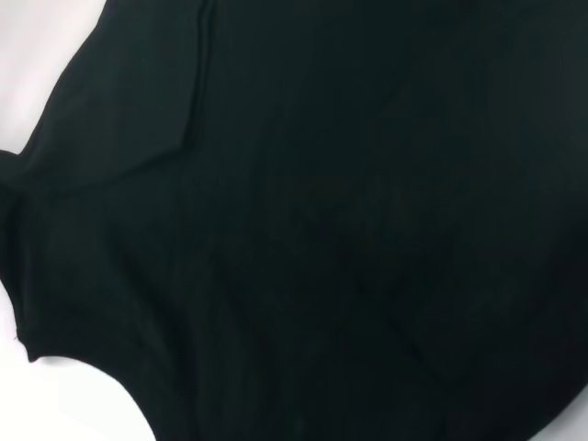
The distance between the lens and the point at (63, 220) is 413 mm.
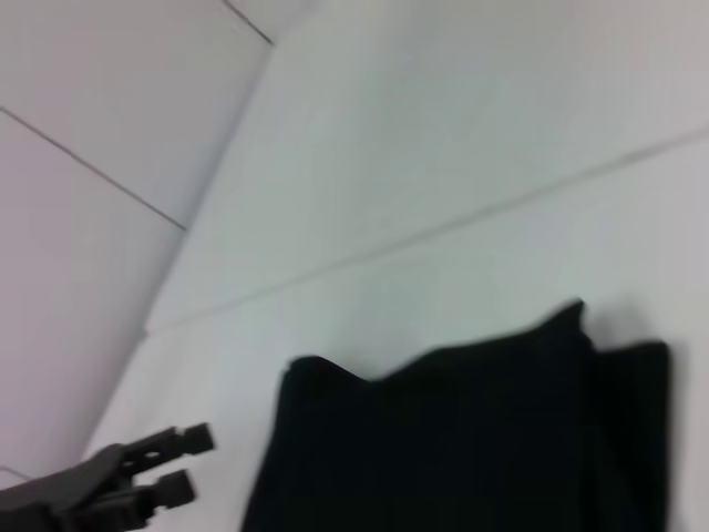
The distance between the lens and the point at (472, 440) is 346 mm.
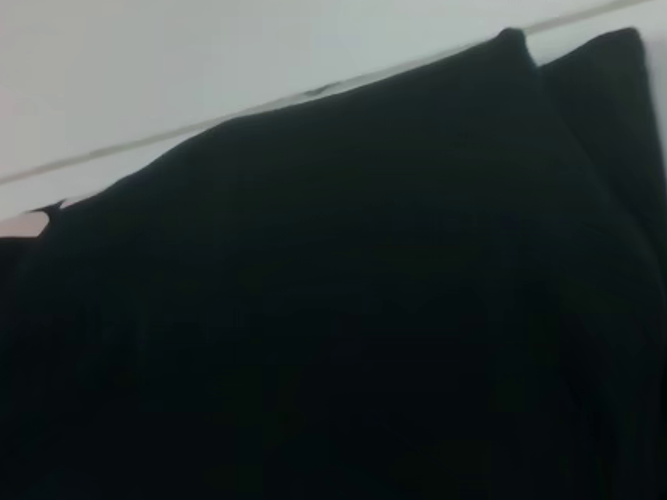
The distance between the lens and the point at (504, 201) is 287 mm.
